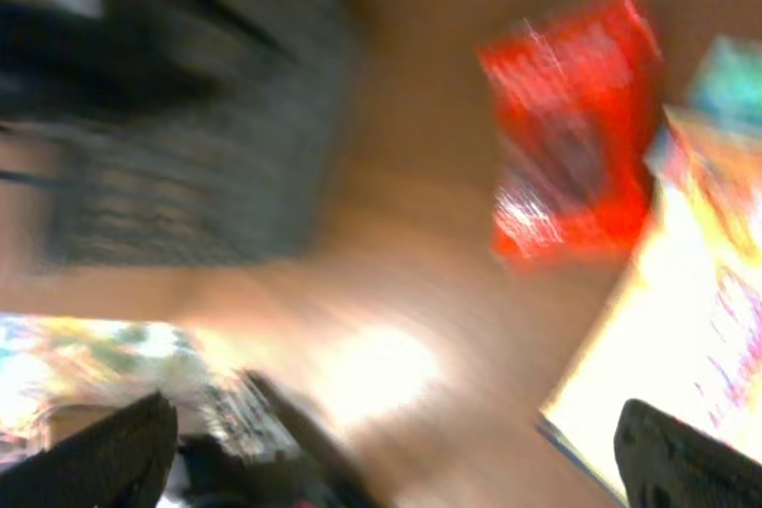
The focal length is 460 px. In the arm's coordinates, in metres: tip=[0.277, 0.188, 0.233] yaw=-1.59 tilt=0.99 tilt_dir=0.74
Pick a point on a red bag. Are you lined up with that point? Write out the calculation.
Red bag: at (572, 71)
Spot straight below the gripper: (705, 381)
Error right in the picture: about -0.048 m
Error up in the picture: about 0.210 m
Picture right, in the arm's axes = (cos(yaw), sin(yaw)) = (cos(-1.59), sin(-1.59)) = (-0.019, -1.000)
Picture up, in the arm's axes = (-sin(yaw), cos(yaw)) = (1.000, -0.019)
Move = error right * picture right + error up * picture up = -0.048 * (-0.019, -1.000) + 0.210 * (1.000, -0.019) = (0.211, 0.044) m
New position = tip + move = (0.277, 0.188) + (0.211, 0.044) = (0.488, 0.232) m
Distance to move = sqrt(0.211^2 + 0.044^2) = 0.216 m
Lined up (within 0.02 m)? 0.216 >= 0.02, so no
